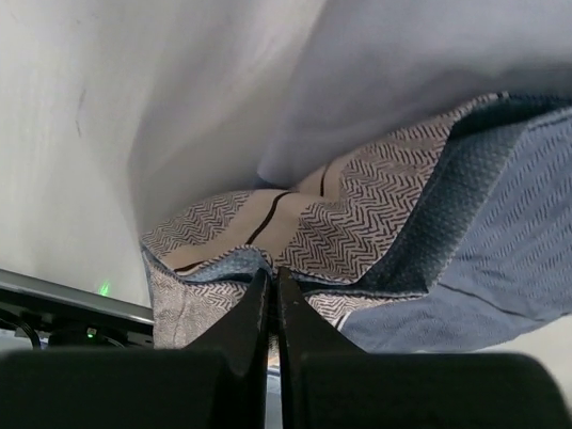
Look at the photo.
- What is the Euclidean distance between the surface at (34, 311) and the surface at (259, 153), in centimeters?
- Approximately 28.3 cm.
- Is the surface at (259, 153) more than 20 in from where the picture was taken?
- No.
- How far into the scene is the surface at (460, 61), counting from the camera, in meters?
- Estimated at 0.143 m.
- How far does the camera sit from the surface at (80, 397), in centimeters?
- The camera is 3.1 cm from the surface at (80, 397).
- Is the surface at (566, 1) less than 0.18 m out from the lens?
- Yes.
